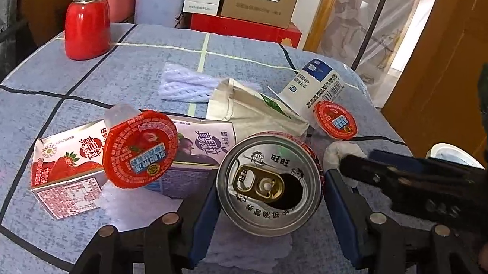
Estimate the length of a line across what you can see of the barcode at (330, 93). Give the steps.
True span ≈ 2.5 cm
Edges: (325, 100), (340, 82)
Span in the image = √((340 − 325)² + (100 − 82)²) = 23 px
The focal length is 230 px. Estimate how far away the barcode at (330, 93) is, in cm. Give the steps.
Distance = focal length × true span ÷ span in the image = 230 × 2.5 ÷ 23 = 25.0 cm
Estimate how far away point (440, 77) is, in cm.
103.4
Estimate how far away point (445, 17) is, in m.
1.024
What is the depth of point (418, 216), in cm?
10.0
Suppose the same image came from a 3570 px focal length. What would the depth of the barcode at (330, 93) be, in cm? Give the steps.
Distance = focal length × true span ÷ span in the image = 3570 × 2.5 ÷ 23 = 388.0 cm
